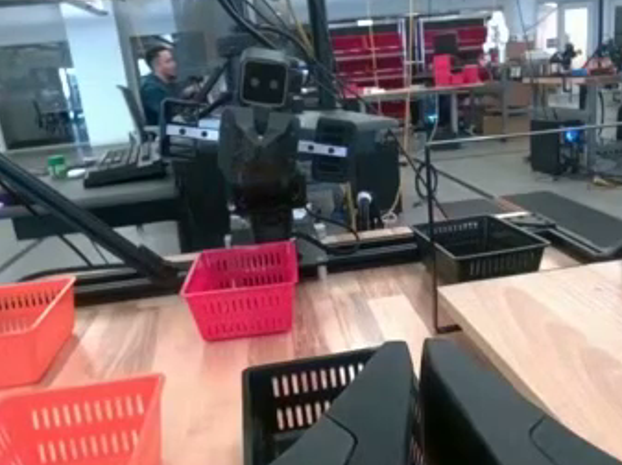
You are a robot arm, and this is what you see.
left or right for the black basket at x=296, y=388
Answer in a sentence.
From the hand's current position, the black basket at x=296, y=388 is to the left.
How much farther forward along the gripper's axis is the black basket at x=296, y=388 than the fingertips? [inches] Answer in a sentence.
Moving straight along its axis, the tool tip reaches the level of the black basket at x=296, y=388 after 11.0 inches.
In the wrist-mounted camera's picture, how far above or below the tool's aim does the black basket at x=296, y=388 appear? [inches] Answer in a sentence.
According to the wrist camera, the black basket at x=296, y=388 sits relative to the claw's center line at 7.2 inches down.
